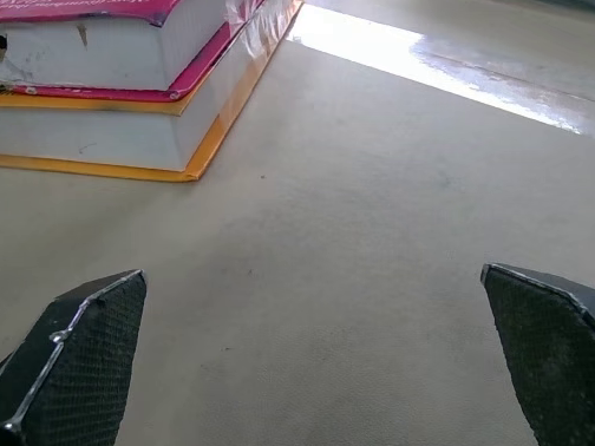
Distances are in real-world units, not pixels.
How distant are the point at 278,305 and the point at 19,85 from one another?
130mm

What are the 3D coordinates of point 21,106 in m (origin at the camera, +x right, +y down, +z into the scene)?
(-0.105, -0.044, 0.168)

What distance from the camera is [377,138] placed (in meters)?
0.20

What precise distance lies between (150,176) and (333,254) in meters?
0.08

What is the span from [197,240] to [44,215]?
6.0 centimetres

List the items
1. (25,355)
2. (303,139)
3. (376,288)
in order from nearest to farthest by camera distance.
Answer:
1. (25,355)
2. (376,288)
3. (303,139)

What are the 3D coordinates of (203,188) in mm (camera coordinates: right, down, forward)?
(-36, -13, 177)

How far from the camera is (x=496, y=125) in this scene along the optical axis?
0.705 ft

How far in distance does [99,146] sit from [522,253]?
0.511ft

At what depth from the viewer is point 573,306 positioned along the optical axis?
74mm

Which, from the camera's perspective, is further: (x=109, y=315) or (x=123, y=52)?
(x=123, y=52)

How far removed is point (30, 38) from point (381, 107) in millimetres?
152

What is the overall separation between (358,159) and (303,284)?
0.236ft

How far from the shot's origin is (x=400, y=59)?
0.878ft

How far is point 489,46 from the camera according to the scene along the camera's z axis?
284mm

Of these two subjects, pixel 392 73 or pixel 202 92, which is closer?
pixel 202 92

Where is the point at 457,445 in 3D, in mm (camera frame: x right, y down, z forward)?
(36, 50, 104)

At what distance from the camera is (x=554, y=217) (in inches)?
6.49

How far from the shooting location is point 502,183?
181 mm

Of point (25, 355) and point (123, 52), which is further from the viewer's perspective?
point (123, 52)

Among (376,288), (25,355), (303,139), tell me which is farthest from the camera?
(303,139)

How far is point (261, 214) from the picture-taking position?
0.545 feet

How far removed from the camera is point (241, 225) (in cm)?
16.1
